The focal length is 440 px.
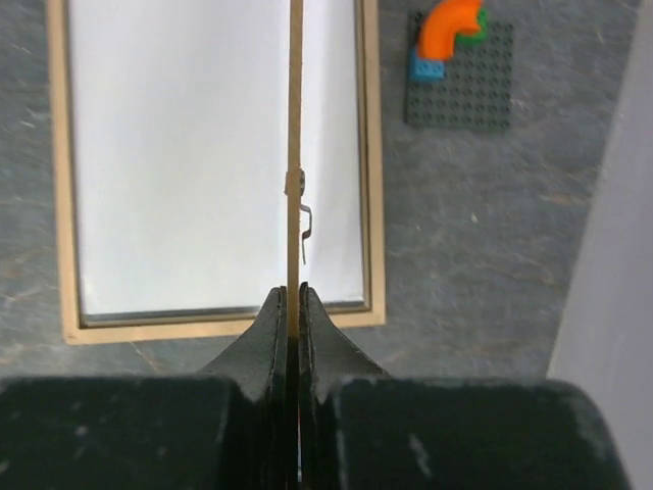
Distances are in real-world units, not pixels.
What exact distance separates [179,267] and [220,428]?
45.4 centimetres

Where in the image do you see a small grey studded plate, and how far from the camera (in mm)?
(470, 92), 519 mm

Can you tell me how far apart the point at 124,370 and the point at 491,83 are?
1.707ft

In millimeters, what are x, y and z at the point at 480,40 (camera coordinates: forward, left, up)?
(516, -176, 235)

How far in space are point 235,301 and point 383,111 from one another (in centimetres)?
27.1

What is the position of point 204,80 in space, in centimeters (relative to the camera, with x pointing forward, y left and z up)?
(46.4, 13.1, 17.6)

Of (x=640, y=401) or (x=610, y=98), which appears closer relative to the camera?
(x=640, y=401)

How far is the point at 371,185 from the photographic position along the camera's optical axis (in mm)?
490

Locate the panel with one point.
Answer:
(294, 123)

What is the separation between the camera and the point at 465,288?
532 millimetres

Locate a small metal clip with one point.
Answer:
[305, 230]

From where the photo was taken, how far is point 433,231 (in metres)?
0.52

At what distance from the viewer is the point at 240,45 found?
1.544 feet

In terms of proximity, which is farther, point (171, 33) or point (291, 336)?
point (171, 33)

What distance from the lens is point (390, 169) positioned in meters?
0.51

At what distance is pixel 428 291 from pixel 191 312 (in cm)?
27.0

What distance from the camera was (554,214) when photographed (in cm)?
55.5

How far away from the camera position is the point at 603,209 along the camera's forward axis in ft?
1.86

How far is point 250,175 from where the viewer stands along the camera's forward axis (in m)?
0.48

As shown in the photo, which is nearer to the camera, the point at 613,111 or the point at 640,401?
the point at 640,401
